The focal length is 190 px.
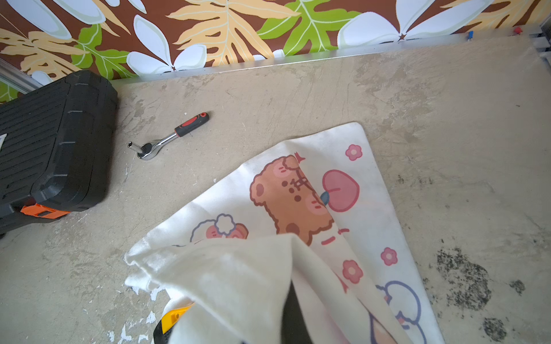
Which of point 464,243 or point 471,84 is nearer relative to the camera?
point 464,243

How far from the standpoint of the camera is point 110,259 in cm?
31.5

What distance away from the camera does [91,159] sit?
344mm

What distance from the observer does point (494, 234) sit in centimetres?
22.0

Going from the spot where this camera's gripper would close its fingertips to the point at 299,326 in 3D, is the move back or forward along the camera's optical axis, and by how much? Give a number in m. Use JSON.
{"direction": "back", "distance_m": 0.034}

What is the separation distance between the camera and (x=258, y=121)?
34.8cm

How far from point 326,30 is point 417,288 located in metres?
0.405

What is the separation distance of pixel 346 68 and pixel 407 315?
0.348 meters

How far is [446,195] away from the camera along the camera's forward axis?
244mm

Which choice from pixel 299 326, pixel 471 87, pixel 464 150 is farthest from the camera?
pixel 471 87

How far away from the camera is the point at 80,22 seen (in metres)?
0.398

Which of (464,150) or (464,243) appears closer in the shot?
(464,243)

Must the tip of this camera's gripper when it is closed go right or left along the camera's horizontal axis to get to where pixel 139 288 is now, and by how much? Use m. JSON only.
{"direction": "left", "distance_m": 0.202}

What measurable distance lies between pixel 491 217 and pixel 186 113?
0.493m

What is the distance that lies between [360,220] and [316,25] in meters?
0.333

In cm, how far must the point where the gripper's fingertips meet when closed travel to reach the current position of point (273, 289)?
1.5

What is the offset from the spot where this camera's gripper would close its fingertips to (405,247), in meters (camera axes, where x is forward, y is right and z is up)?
(0.138, 0.157, -0.035)

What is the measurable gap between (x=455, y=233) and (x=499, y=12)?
0.357 metres

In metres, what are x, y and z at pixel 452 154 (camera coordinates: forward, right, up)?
(0.259, 0.240, 0.022)

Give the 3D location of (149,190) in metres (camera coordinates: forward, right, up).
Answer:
(0.346, -0.224, -0.031)

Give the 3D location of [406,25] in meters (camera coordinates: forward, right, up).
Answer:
(0.344, 0.237, 0.243)

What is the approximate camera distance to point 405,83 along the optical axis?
311mm

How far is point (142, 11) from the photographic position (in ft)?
1.203

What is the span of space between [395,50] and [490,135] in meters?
0.189

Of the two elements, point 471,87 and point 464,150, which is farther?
point 471,87

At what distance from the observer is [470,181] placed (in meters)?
0.243

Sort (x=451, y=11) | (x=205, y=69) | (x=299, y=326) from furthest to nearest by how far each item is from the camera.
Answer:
(x=205, y=69), (x=451, y=11), (x=299, y=326)
